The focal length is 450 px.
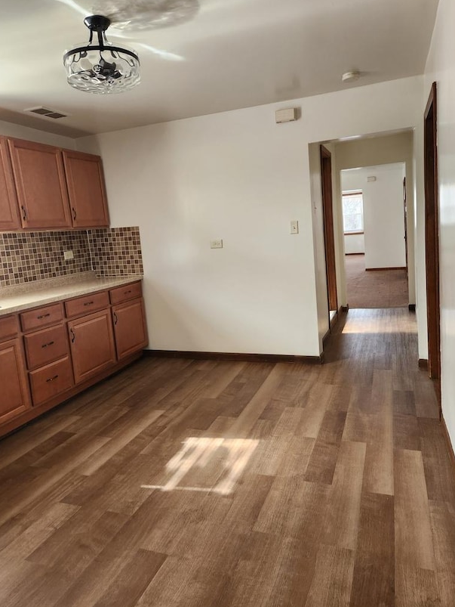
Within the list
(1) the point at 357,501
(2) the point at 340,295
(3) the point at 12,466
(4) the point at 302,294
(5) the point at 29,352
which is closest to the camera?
(1) the point at 357,501

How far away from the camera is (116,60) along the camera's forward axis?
2.33m

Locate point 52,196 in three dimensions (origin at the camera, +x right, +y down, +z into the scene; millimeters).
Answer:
(-1510, -918, 3887)

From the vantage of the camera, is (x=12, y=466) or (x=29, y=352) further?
(x=29, y=352)

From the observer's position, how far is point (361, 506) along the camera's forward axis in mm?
2079

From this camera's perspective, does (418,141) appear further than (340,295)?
No

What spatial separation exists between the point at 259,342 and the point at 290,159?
1.70m

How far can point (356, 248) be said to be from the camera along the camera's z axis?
13.5m

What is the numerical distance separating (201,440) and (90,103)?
262 centimetres

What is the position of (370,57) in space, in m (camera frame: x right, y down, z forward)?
(0.94, -1.62, 2.97)

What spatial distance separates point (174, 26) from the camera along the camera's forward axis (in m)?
2.28

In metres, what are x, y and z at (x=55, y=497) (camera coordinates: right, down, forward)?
(-0.89, 1.00, 2.36)

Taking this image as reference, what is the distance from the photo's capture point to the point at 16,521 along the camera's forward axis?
7.16 ft

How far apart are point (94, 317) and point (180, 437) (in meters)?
1.53

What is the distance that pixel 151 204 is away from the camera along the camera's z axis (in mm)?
4502

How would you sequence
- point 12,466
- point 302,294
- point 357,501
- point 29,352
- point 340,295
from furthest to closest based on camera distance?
point 340,295 > point 302,294 > point 29,352 > point 12,466 > point 357,501

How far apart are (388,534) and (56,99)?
3438 mm

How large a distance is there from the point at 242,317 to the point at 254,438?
1.69 m

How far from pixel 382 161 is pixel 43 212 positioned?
433 centimetres

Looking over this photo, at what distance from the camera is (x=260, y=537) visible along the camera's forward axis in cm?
193

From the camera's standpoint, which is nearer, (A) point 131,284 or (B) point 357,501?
(B) point 357,501

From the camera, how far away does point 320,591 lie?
1626 millimetres

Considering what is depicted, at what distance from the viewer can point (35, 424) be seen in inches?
131
